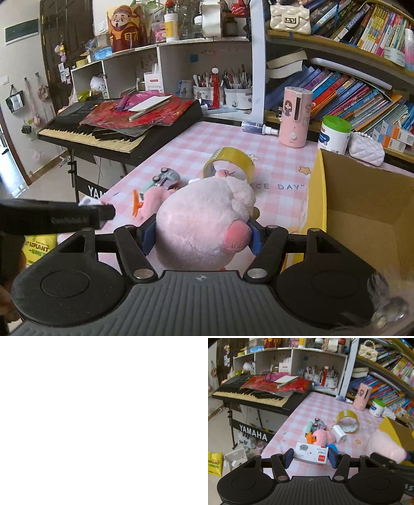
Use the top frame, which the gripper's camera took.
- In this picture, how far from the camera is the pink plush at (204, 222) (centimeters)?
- 10.8 centimeters
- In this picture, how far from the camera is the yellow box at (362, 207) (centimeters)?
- 26.4 centimeters
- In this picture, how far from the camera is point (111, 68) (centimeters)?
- 87.8 centimeters
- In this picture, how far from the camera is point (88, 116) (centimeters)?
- 74.6 centimeters
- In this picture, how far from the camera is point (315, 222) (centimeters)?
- 18.1 centimeters
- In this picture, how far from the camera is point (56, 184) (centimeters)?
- 168.6 centimeters
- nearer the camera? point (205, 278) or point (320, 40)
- point (205, 278)
